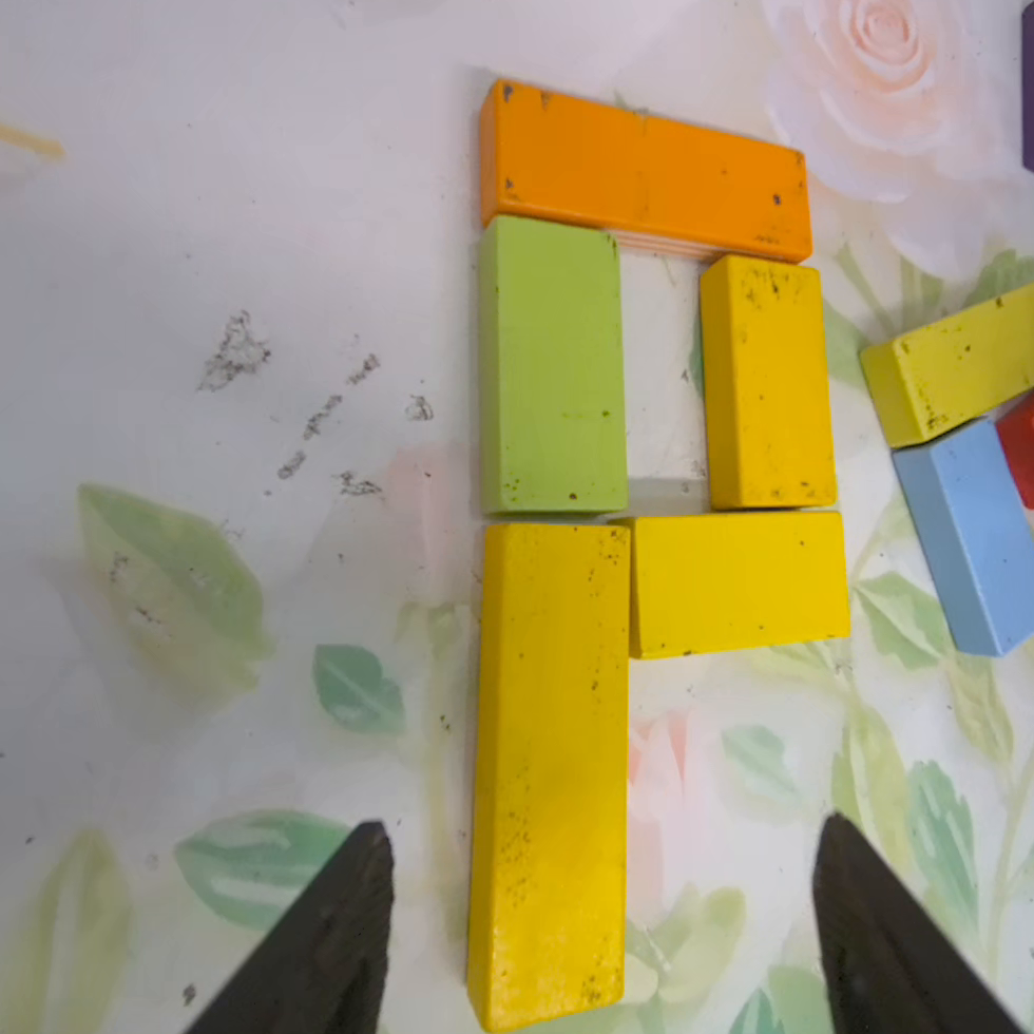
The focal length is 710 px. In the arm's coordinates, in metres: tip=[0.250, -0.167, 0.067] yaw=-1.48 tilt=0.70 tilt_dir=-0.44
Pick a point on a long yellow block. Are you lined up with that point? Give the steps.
Long yellow block: at (548, 728)
Going straight down, the gripper lands at: (513, 765)
Error right in the picture ≈ 0.008 m
Error up in the picture ≈ 0.006 m
Picture right, in the arm's axes = (cos(yaw), sin(yaw)) = (cos(-1.48), sin(-1.48)) = (0.091, -0.996)
Picture up, in the arm's axes = (-sin(yaw), cos(yaw)) = (0.996, 0.091)
Move = error right · picture right + error up · picture up = 0.008 · (0.091, -0.996) + 0.006 · (0.996, 0.091) = (0.007, -0.007) m
New position = tip + move = (0.250, -0.167) + (0.007, -0.007) = (0.257, -0.174) m
Length of the move = √(0.007² + (-0.007)²) = 0.010 m
Lined up (within 0.02 m)? 0.010 < 0.02, so yes
